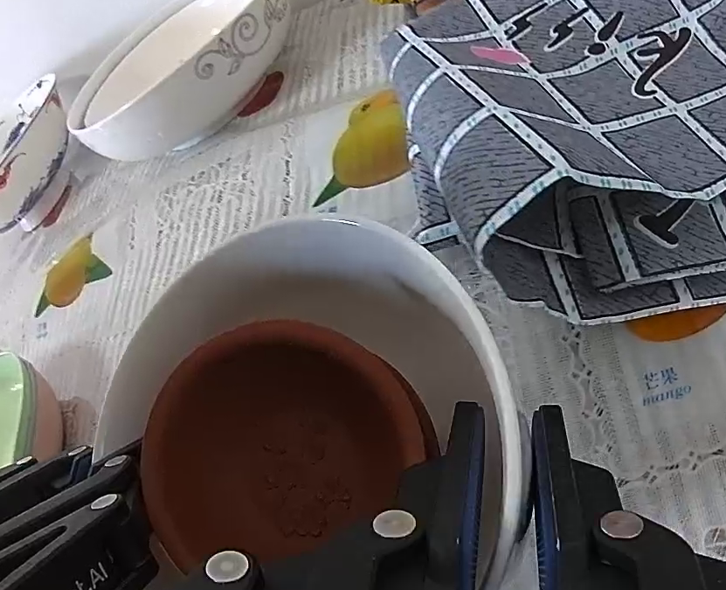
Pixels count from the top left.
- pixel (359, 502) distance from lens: 121 millimeters
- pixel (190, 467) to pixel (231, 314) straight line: 46 millimeters
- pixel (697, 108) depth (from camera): 164 millimeters
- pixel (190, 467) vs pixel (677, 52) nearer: pixel (190, 467)
